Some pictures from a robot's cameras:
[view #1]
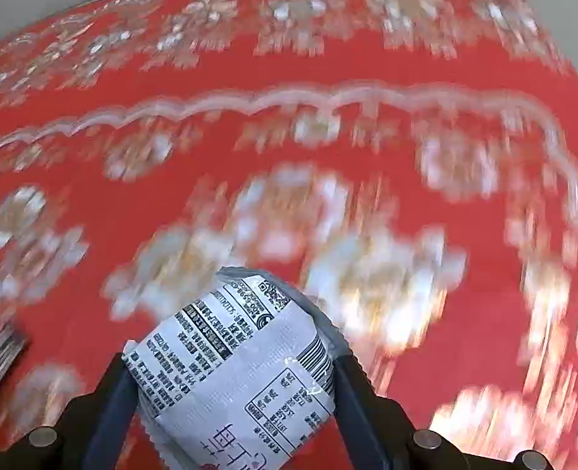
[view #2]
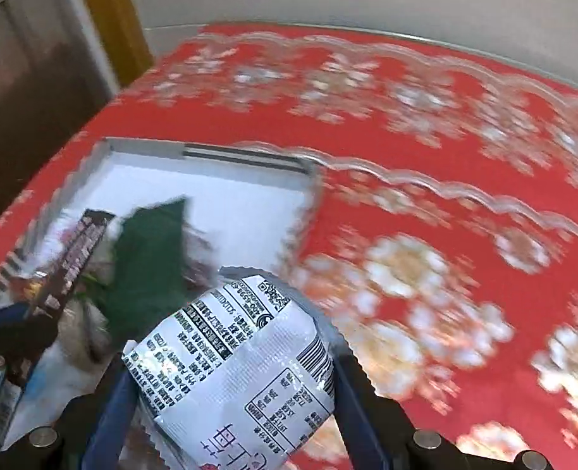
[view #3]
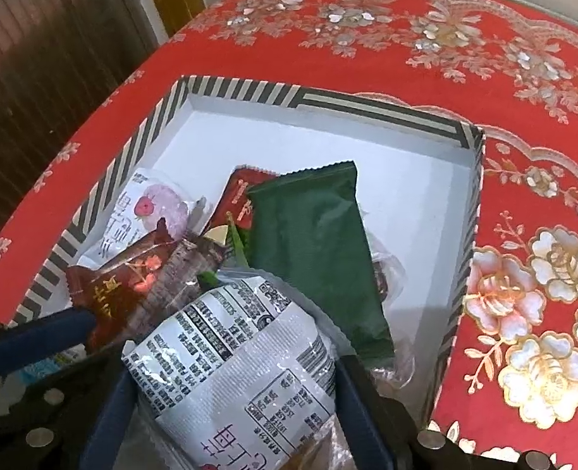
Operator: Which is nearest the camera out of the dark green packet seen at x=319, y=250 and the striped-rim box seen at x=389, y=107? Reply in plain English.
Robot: The nearer to the camera, of the dark green packet seen at x=319, y=250 and the striped-rim box seen at x=389, y=107, is the dark green packet.
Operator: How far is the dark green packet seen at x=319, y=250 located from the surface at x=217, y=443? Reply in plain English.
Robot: A string stretched from the dark green packet seen at x=319, y=250 to the surface at x=217, y=443 would measure 8.7 centimeters.
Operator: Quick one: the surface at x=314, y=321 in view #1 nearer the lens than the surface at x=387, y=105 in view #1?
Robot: yes
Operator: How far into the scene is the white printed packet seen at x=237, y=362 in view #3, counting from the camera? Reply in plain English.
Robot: The camera depth at the white printed packet seen at x=237, y=362 in view #3 is 10.1 centimeters.
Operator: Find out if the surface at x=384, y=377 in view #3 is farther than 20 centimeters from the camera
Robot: no
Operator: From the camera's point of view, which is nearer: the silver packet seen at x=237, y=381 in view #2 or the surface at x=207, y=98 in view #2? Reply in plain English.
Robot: Comparing how far the silver packet seen at x=237, y=381 in view #2 and the surface at x=207, y=98 in view #2 are from the camera, the nearer is the silver packet seen at x=237, y=381 in view #2.
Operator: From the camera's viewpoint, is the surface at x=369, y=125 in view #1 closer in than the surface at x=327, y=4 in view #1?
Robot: yes
